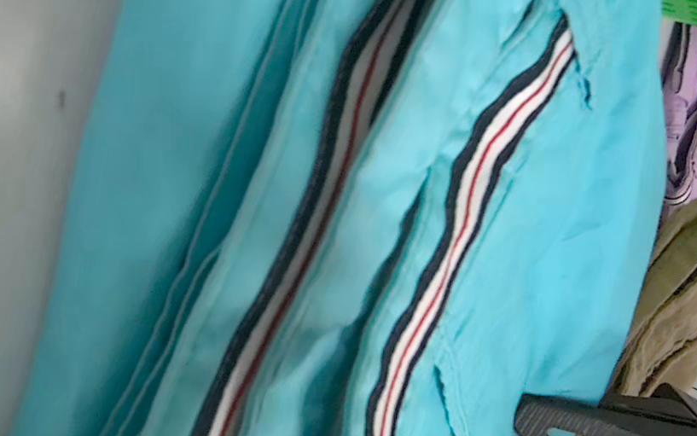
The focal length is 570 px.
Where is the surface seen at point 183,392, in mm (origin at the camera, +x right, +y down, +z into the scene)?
(-26, 26, 90)

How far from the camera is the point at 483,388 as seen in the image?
226mm

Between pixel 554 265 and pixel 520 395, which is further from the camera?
pixel 520 395

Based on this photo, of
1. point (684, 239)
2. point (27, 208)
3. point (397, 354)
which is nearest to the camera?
point (27, 208)

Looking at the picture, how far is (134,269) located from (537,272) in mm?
174

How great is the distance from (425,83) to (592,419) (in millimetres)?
233

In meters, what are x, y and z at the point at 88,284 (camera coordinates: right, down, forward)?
(-0.042, 0.010, 0.087)

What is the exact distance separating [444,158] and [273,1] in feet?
0.136

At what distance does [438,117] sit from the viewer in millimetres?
101

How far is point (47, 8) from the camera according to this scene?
0.075m

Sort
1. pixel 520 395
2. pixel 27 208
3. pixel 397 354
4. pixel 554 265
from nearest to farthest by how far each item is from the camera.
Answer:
pixel 27 208 → pixel 397 354 → pixel 554 265 → pixel 520 395

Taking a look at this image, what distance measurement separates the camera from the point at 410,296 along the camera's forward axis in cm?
11.2

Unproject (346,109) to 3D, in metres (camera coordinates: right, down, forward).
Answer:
(-0.001, -0.016, 0.092)

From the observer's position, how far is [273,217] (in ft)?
0.303

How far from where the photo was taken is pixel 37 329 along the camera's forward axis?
0.092 meters

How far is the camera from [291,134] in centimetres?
9.0

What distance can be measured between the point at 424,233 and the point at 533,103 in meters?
0.033

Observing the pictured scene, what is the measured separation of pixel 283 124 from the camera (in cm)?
8.9

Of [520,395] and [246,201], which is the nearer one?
[246,201]

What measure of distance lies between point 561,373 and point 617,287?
42 millimetres

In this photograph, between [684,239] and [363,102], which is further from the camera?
[684,239]

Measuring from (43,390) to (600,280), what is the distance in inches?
8.94

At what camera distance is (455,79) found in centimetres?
10.0
